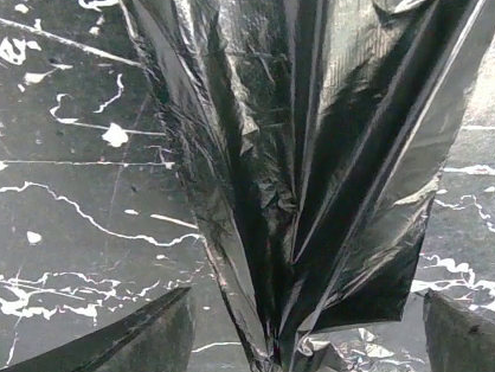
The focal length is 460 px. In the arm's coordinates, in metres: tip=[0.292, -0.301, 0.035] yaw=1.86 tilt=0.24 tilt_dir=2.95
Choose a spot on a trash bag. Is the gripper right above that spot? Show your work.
Trash bag: pixel (313, 77)
Going straight down, the gripper lands at: (304, 280)
Error right in the picture ≈ 0.003 m
Error up in the picture ≈ 0.066 m
Picture right, in the arm's axes = (cos(yaw), sin(yaw)) = (cos(1.86), sin(1.86)) = (-0.285, 0.958)
Picture up, in the arm's axes = (-sin(yaw), cos(yaw)) = (-0.958, -0.285)
Move = error right × picture right + error up × picture up = 0.003 × (-0.285, 0.958) + 0.066 × (-0.958, -0.285) = (-0.064, -0.016) m
Goal = tip + move = (0.292, -0.301) + (-0.064, -0.016) = (0.228, -0.317) m
Distance to move = √((-0.064)² + (-0.016)²) = 0.066 m
Lined up (within 0.02 m)? 0.066 ≥ 0.02, so no
